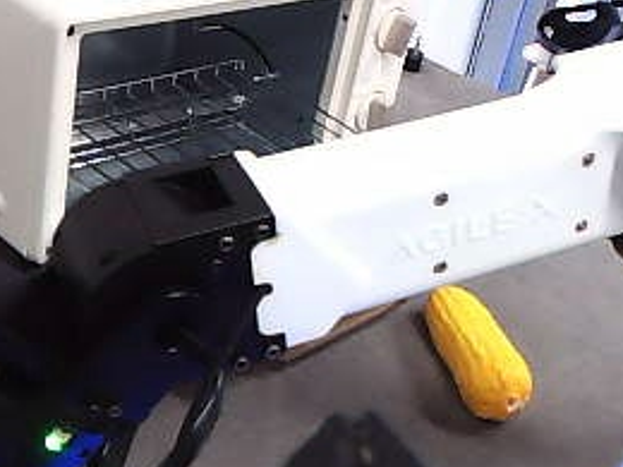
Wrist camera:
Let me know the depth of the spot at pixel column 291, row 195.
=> Around 39.1cm.
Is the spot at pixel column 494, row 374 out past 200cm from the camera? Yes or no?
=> No.
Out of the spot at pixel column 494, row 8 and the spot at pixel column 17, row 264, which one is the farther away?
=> The spot at pixel column 494, row 8.
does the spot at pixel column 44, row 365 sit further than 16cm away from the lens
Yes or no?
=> Yes.
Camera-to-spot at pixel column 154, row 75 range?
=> Around 88.1cm.
